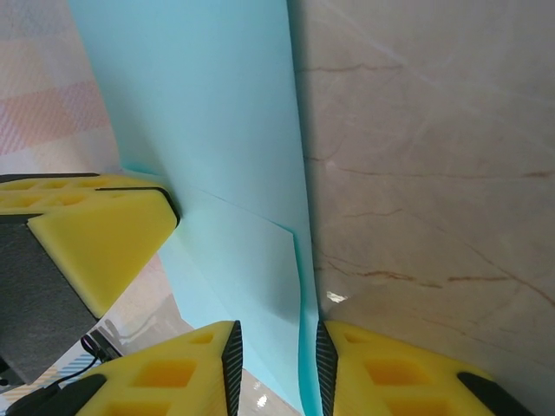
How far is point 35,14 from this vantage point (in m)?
0.131

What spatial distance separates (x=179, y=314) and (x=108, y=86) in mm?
118

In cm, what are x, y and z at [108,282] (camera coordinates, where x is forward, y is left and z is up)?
(10.1, 4.9, -2.2)

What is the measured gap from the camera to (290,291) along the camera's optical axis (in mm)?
94

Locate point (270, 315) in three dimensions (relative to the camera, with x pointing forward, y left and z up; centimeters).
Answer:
(10.9, 0.1, -3.4)

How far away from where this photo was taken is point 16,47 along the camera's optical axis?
0.543 feet

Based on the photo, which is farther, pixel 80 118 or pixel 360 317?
pixel 80 118

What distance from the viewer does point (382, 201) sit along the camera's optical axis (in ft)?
0.203

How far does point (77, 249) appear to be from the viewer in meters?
0.095

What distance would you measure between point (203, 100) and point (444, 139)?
5.7cm

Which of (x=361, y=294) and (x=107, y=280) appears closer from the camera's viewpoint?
(x=361, y=294)

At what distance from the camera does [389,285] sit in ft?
0.229

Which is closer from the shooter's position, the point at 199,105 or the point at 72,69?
the point at 199,105

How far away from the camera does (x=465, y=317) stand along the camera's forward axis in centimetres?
6.1

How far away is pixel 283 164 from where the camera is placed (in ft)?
0.245

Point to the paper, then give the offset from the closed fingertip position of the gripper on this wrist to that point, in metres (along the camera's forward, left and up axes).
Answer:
(208,104), offset (-0.010, 0.017, 0.061)

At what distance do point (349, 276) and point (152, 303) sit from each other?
0.169 meters
